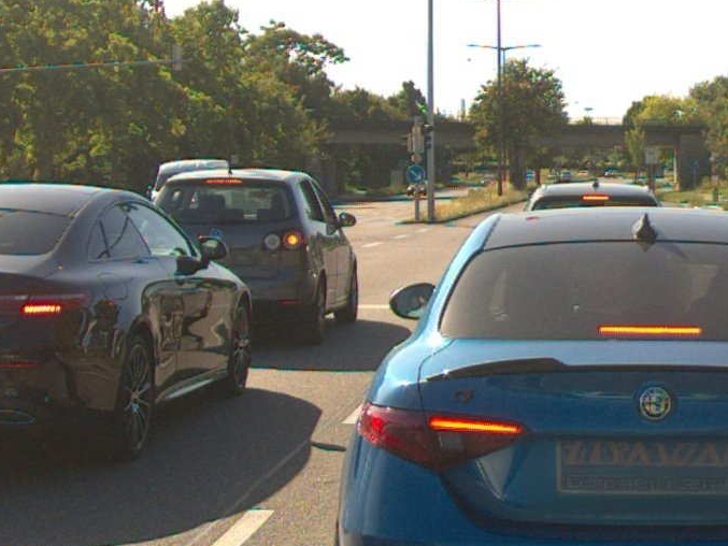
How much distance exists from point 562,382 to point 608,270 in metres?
0.65

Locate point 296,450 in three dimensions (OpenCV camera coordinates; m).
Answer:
(-0.37, 0.95, 9.98)

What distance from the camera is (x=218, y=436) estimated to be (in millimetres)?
10693

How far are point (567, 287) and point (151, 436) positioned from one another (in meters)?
5.63

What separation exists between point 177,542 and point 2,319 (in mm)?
1889

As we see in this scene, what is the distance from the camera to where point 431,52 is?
6143 centimetres

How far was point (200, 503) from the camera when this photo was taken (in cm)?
850

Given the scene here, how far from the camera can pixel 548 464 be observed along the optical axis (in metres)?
4.58

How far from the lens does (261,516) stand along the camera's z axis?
26.8 feet

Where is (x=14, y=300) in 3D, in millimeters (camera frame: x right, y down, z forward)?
(-1709, 123, 9035)

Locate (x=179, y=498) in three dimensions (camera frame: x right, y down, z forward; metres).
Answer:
(-0.87, 1.02, 8.61)

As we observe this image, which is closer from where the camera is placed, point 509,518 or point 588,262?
point 509,518

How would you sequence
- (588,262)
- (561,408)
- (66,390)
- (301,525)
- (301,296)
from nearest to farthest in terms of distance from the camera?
(561,408) → (588,262) → (301,525) → (66,390) → (301,296)

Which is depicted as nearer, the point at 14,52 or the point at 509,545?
the point at 509,545

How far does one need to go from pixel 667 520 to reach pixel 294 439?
242 inches

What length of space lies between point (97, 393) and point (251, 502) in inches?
43.3

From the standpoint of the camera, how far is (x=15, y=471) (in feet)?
30.3

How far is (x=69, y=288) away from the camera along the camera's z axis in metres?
9.27

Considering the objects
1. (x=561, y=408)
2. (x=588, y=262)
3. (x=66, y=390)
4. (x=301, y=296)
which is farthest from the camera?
(x=301, y=296)

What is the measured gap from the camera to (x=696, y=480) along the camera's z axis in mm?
4574

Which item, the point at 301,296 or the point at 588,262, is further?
the point at 301,296

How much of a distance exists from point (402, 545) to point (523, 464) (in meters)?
0.37

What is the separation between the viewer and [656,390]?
4509 millimetres
